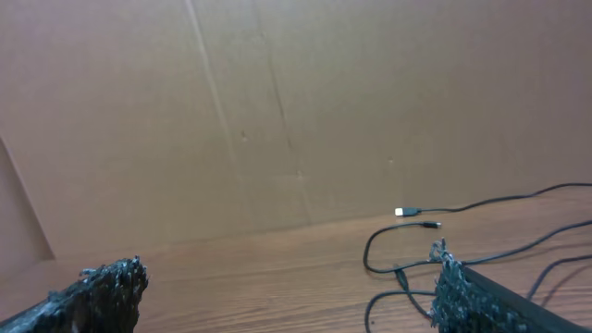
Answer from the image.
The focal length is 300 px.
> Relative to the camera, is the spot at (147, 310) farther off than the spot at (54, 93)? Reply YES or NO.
NO
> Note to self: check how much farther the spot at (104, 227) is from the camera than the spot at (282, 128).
19.4 cm
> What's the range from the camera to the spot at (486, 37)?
50.7 cm
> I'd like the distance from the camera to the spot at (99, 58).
68.9 cm
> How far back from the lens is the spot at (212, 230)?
74.6 cm
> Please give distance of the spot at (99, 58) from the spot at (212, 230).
48.2 cm
